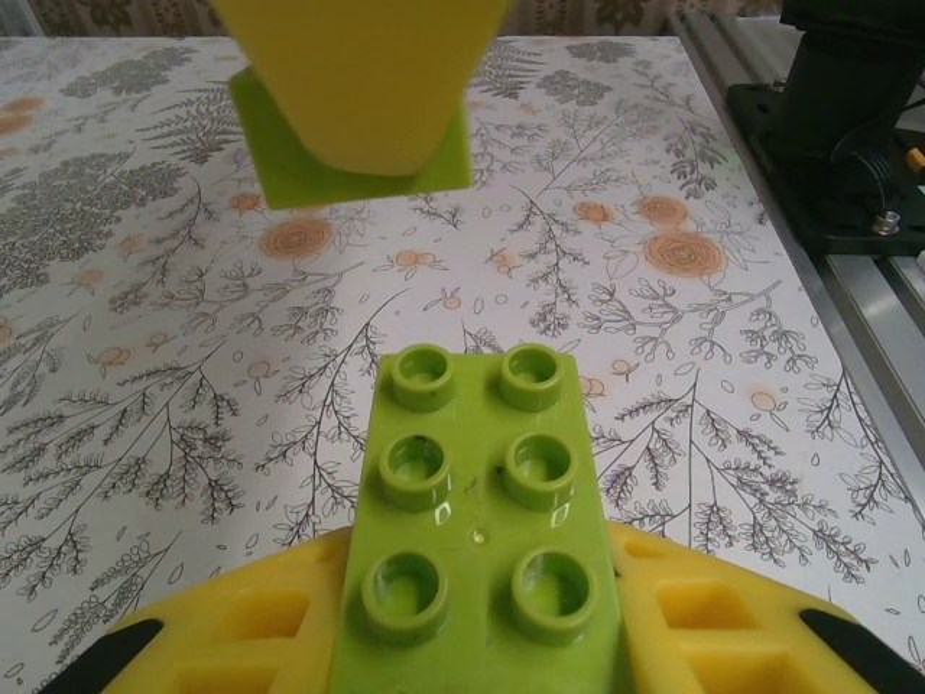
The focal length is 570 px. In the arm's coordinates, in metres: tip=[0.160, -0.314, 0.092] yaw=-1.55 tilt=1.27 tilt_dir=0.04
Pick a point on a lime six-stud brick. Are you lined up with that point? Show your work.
Lime six-stud brick: pixel (477, 477)
Spot straight below the gripper: (478, 554)
Error right in the image ≈ 0.002 m
Error up in the image ≈ -0.004 m
Image right, in the arm's axes = (cos(yaw), sin(yaw)) = (cos(-1.55), sin(-1.55)) = (0.021, -1.000)
Image up, in the arm's axes = (-sin(yaw), cos(yaw)) = (1.000, 0.021)
Move = error right · image right + error up · image up = 0.002 · (0.021, -1.000) + (-0.004) · (1.000, 0.021) = (-0.004, -0.002) m
Goal = tip + move = (0.160, -0.314) + (-0.004, -0.002) = (0.156, -0.316) m
Length of the move = √((-0.004)² + (-0.002)²) = 0.004 m
Lined up (within 0.02 m)? 0.004 < 0.02, so yes
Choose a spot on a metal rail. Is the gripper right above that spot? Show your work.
Metal rail: pixel (867, 333)
Spot straight below the gripper: (478, 554)
Error right in the image ≈ 0.166 m
Error up in the image ≈ 0.134 m
Image right, in the arm's axes = (cos(yaw), sin(yaw)) = (cos(-1.55), sin(-1.55)) = (0.021, -1.000)
Image up, in the arm's axes = (-sin(yaw), cos(yaw)) = (1.000, 0.021)
Move = error right · image right + error up · image up = 0.166 · (0.021, -1.000) + 0.134 · (1.000, 0.021) = (0.137, -0.163) m
Goal = tip + move = (0.160, -0.314) + (0.137, -0.163) = (0.297, -0.477) m
Length of the move = √(0.137² + (-0.163)²) = 0.213 m
Lined up (within 0.02 m)? 0.213 ≥ 0.02, so no
